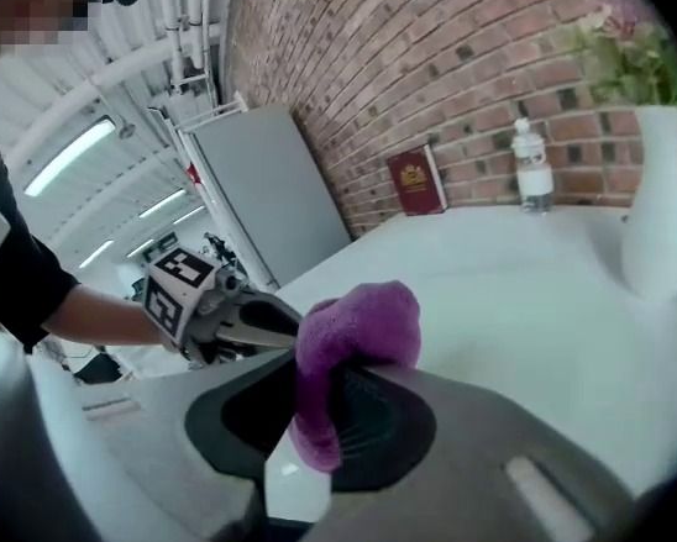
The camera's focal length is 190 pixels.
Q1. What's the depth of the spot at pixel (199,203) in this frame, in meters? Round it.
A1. 3.45 m.

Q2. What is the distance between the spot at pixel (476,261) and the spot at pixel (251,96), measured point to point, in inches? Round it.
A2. 70 in.

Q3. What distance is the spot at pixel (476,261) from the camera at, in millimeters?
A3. 308 mm.

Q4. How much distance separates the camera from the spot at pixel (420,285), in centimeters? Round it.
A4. 33 cm.

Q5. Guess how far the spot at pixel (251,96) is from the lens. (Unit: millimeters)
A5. 1014 mm.

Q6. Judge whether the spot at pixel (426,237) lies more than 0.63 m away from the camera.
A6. No.

